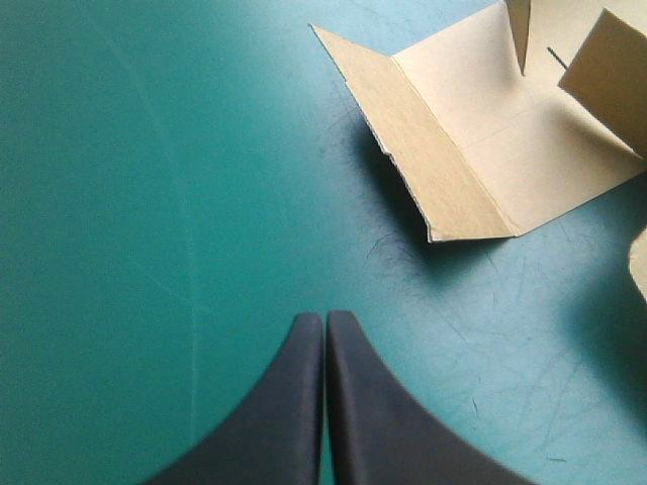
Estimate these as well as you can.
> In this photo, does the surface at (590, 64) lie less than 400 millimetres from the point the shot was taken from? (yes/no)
yes
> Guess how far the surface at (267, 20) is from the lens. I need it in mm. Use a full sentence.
The photo places the surface at (267, 20) at a depth of 463 millimetres.
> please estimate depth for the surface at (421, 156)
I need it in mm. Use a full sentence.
The surface at (421, 156) appears at a camera distance of 319 millimetres.
